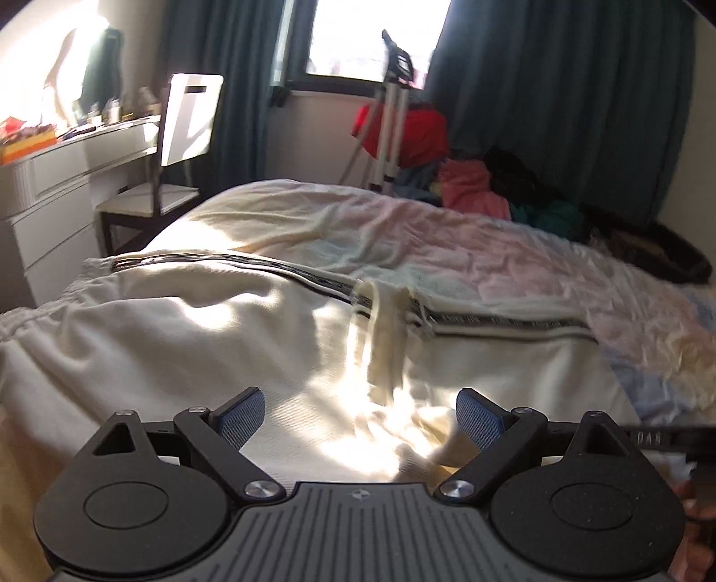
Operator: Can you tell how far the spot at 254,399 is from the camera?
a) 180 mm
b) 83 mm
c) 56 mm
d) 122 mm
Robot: d
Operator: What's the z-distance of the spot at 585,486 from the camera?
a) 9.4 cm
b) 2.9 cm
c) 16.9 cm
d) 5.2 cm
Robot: d
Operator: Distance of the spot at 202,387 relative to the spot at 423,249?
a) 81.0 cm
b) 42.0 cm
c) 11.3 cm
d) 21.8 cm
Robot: b
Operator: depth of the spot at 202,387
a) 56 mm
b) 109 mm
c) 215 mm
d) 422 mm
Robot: c
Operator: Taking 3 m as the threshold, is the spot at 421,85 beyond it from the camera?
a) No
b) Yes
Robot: a
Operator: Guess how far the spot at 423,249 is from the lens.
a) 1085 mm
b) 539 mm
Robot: b
